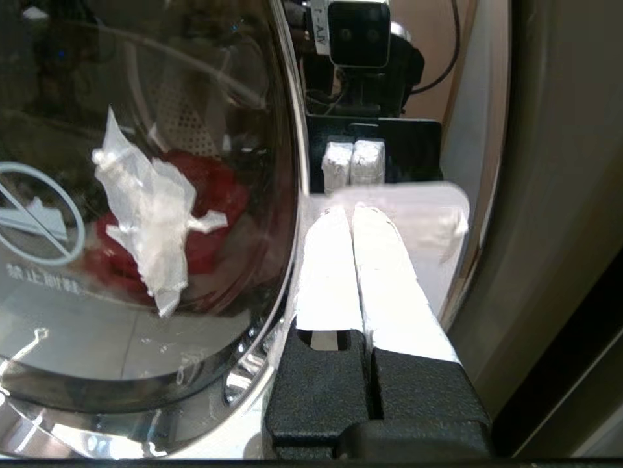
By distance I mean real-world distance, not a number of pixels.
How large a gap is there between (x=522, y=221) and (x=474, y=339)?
6.0cm

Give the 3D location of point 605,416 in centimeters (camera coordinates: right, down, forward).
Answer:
(13.6, 8.4, 19.0)

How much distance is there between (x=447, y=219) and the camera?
0.136 meters

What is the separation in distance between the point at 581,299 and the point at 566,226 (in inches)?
1.85

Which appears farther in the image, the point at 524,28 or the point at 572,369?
the point at 572,369

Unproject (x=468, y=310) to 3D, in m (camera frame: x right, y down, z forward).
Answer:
(0.062, 0.030, 0.164)

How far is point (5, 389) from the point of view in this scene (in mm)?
283

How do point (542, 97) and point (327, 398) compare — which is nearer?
point (327, 398)

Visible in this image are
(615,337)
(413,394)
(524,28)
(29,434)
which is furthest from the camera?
(29,434)

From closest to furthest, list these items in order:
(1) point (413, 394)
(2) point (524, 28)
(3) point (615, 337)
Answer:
(1) point (413, 394) < (2) point (524, 28) < (3) point (615, 337)

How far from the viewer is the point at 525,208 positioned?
13.7 cm

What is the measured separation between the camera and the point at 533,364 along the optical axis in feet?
0.644

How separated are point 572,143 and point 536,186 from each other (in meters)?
0.016

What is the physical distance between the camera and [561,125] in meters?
0.121

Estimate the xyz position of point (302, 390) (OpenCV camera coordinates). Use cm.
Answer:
(-0.2, 2.8, 7.4)

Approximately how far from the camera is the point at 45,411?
280 millimetres

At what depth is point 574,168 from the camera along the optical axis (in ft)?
0.421

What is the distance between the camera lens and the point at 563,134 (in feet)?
0.402

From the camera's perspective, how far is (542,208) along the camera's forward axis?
137 mm

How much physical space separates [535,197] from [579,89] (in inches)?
1.37

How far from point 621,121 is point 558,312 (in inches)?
3.34

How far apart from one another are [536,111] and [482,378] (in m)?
0.129
